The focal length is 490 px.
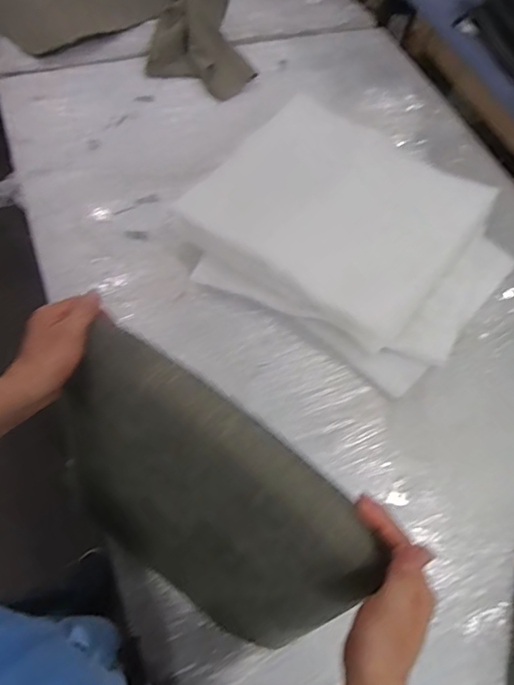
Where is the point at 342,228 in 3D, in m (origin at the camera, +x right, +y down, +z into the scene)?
(0.187, -0.250, 1.075)

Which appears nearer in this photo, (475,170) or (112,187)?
(112,187)

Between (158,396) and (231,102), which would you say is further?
(231,102)

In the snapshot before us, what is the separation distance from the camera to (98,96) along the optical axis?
50.49 inches

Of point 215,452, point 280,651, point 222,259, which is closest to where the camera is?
point 215,452

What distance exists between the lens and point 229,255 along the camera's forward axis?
40.78 inches

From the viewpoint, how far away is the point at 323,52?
1465 mm

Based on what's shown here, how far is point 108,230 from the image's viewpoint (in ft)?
3.547

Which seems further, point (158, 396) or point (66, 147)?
point (66, 147)

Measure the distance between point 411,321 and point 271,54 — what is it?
3.155ft

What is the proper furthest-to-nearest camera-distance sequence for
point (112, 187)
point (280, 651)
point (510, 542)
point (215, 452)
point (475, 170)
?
point (475, 170)
point (112, 187)
point (510, 542)
point (280, 651)
point (215, 452)

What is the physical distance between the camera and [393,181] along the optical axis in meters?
1.150

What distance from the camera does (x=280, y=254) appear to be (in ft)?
3.440

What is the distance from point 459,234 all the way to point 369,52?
0.799 metres

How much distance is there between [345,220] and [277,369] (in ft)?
1.246

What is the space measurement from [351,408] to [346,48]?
3.853 ft

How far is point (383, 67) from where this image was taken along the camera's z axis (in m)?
1.476

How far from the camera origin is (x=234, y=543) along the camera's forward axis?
22.13 inches

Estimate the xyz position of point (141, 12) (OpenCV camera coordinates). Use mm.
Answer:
(-344, -982, 1433)

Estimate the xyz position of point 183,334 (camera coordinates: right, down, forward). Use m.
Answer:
(-0.147, -0.017, 0.973)

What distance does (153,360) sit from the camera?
519 mm

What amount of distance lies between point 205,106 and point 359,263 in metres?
0.638

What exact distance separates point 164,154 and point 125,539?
0.884 metres
